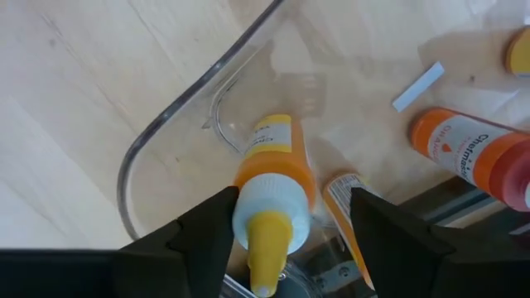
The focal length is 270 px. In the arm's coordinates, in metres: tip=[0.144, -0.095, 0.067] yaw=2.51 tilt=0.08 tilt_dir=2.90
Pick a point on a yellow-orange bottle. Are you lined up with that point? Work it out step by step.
Yellow-orange bottle: at (273, 179)
Spot straight below the gripper: (292, 198)
Error right in the picture ≈ -0.008 m
Error up in the picture ≈ 0.014 m
Picture right, in the arm's axes = (cos(yaw), sin(yaw)) = (cos(2.51), sin(2.51)) = (-0.807, 0.590)
Picture up, in the arm's axes = (-sin(yaw), cos(yaw)) = (-0.590, -0.807)
Move = error right × picture right + error up × picture up = -0.008 × (-0.807, 0.590) + 0.014 × (-0.590, -0.807) = (-0.002, -0.016) m
New position = tip + move = (0.144, -0.095) + (-0.002, -0.016) = (0.142, -0.111) m
Distance to move = √((-0.002)² + (-0.016)²) = 0.016 m
Lined up (within 0.02 m)? 0.016 < 0.02, so yes
